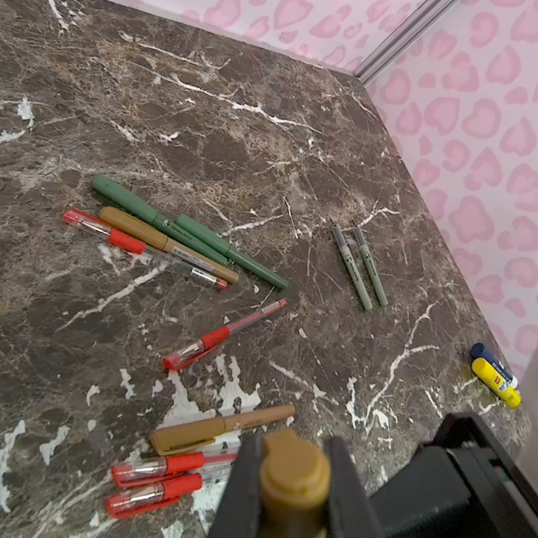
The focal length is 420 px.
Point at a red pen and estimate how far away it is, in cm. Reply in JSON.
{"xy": [225, 333], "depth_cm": 36.6}
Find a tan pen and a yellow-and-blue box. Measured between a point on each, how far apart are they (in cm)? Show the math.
Tan pen: at (216, 426), depth ≈ 32.3 cm
Yellow-and-blue box: at (493, 382), depth ≈ 65.3 cm
Offset in the image plane ≈ 38.5 cm
Depth offset = 65.3 − 32.3 = 33.0 cm
Straight-line distance = √(offset in the image plane² + depth offset²) = √(38.5² + 33.0²) = 50.7 cm
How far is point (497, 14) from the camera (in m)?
0.768
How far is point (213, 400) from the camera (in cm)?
34.4
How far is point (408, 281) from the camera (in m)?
0.644
